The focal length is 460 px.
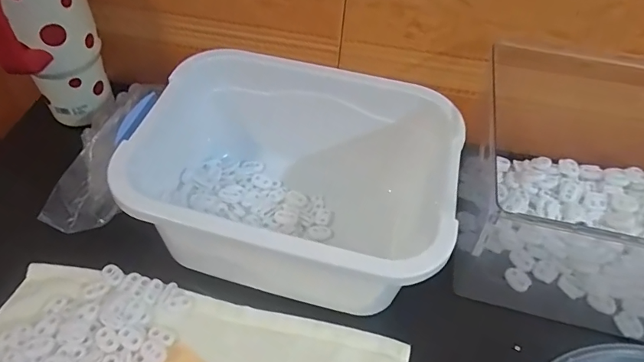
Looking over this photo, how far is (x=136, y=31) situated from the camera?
0.527 m

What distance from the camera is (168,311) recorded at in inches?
14.95

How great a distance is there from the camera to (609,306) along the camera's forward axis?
1.365ft

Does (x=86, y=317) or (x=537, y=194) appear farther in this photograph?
(x=537, y=194)

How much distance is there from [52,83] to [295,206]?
292 mm

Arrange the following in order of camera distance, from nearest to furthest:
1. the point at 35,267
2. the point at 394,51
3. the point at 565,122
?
1. the point at 35,267
2. the point at 394,51
3. the point at 565,122

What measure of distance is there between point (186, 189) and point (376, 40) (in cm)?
23.8

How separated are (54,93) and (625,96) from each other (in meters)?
0.605

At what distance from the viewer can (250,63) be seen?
1.373ft

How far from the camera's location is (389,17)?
440 mm

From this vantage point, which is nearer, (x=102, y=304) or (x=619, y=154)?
(x=102, y=304)

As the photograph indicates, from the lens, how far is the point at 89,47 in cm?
46.3

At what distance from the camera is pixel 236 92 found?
0.439 m

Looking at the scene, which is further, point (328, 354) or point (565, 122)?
point (565, 122)

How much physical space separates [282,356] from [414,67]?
0.307 m

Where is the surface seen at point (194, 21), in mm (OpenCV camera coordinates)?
(-145, -181, 511)

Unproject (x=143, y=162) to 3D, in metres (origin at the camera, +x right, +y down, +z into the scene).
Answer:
(-0.149, -0.015, 0.375)

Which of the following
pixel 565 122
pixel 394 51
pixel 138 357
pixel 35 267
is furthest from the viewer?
pixel 565 122

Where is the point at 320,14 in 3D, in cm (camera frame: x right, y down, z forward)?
(-0.2, -16.4, 45.1)

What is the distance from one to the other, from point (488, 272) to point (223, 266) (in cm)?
24.2

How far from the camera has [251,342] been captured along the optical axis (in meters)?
0.372

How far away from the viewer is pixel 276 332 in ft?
1.251

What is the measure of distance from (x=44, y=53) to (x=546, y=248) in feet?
1.687
